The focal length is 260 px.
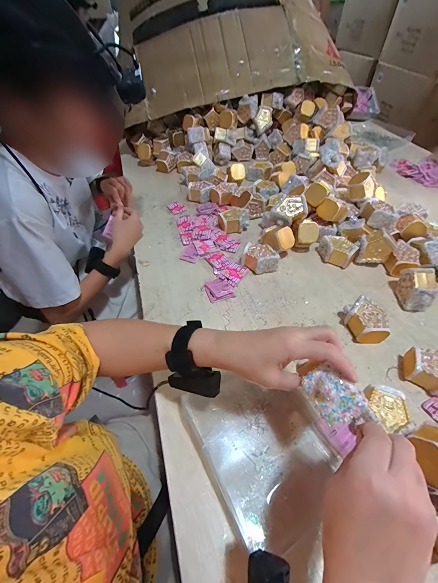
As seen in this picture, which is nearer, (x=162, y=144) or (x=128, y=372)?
(x=128, y=372)

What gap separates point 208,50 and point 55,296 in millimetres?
959

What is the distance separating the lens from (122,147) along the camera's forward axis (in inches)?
44.43

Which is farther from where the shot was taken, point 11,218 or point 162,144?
point 162,144

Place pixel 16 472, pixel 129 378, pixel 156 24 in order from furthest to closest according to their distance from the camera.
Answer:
pixel 129 378
pixel 156 24
pixel 16 472

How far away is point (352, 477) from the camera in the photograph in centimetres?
19.8

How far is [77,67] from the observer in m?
0.59

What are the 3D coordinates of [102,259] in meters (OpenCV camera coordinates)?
(-0.289, -0.079, 0.641)

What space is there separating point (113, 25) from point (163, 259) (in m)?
2.01

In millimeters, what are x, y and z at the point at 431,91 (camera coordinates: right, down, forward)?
(1266, -1192, 1539)

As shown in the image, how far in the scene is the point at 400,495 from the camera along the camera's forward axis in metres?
0.18

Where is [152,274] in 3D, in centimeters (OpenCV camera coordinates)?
(-15.8, -4.0, 61.7)

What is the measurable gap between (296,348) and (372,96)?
1.62m

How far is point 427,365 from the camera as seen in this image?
1.356 ft

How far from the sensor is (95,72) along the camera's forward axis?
2.069 feet

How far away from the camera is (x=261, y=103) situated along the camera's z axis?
0.91m

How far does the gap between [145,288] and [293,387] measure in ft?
1.34

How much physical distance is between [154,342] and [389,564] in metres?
0.28

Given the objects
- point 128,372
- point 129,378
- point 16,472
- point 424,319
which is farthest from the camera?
point 129,378

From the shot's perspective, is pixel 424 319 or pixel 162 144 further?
pixel 162 144

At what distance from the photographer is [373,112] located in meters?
1.24

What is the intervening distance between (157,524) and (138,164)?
1.07 metres

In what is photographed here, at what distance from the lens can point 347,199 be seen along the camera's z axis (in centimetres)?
72.3
